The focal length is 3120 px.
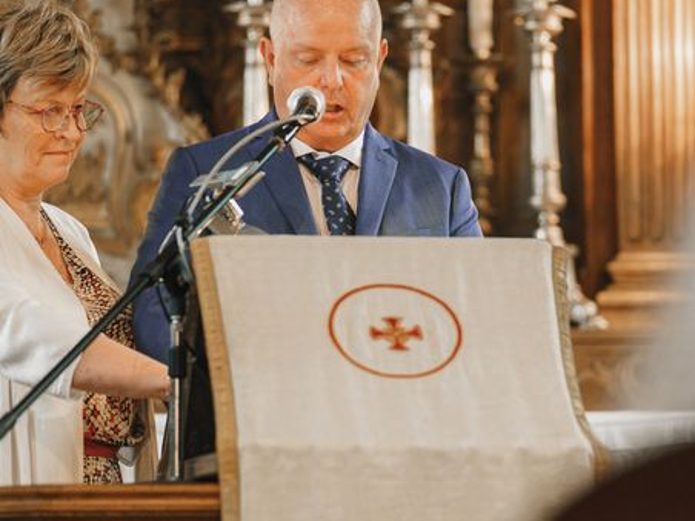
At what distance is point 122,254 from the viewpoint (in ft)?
27.9

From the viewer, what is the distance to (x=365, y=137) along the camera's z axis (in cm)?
533

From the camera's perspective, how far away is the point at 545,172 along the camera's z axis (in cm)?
848

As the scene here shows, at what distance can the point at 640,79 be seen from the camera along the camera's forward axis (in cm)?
917

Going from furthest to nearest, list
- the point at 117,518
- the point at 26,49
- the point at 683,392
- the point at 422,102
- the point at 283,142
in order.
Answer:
the point at 422,102
the point at 26,49
the point at 283,142
the point at 117,518
the point at 683,392

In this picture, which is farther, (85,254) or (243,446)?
(85,254)

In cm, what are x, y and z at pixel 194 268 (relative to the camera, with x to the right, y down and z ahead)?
(-18, 1, 365)

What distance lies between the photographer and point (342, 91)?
5.18 meters

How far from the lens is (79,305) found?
466 cm

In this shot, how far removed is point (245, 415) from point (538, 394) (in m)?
0.38

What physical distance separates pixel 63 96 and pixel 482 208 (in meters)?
4.33

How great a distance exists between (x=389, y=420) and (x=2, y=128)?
1.46 m

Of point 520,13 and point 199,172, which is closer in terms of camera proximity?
point 199,172

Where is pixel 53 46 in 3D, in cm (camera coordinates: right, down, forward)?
(-44, -32, 467)

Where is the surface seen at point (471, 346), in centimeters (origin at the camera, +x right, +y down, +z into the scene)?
(15, 10, 370)

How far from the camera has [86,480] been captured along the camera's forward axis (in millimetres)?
4663

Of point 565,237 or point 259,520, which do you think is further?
point 565,237

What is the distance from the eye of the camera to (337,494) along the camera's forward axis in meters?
3.40

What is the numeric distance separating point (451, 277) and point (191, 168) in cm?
137

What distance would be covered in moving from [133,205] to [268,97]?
0.48 m

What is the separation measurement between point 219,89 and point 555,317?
5288mm

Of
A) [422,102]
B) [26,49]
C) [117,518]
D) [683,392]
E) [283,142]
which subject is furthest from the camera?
[422,102]

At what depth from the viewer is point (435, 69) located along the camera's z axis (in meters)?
9.26
